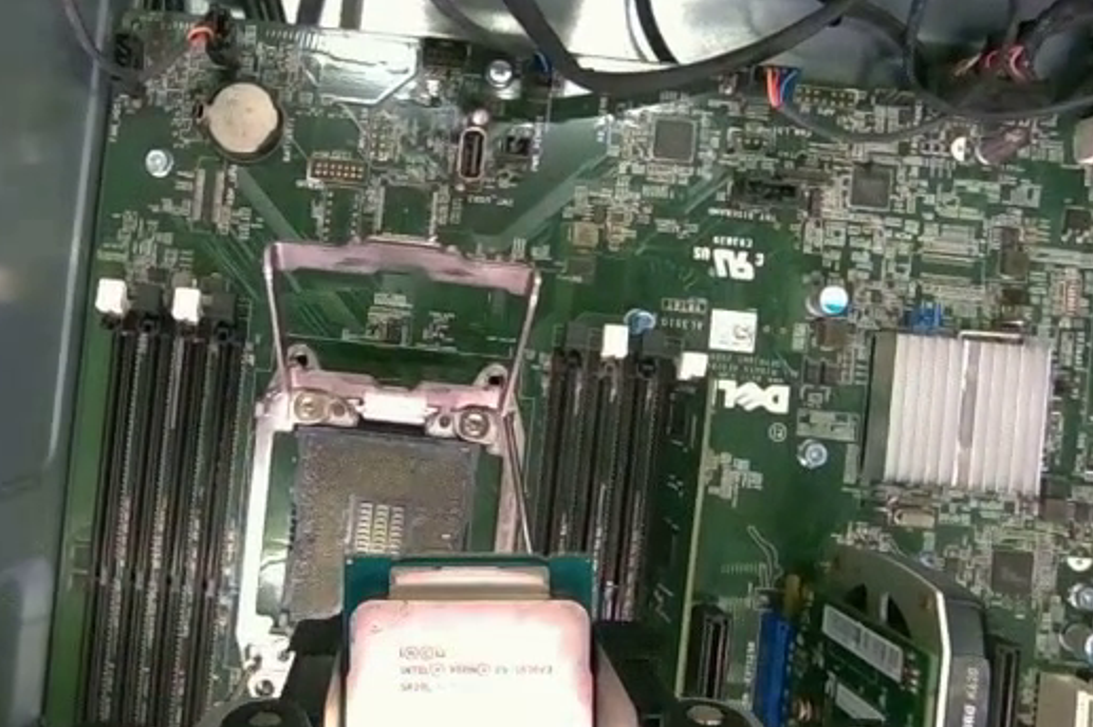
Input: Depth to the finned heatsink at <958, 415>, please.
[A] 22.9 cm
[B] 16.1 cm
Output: [A]
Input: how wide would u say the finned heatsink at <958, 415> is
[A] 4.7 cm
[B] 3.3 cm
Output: [A]
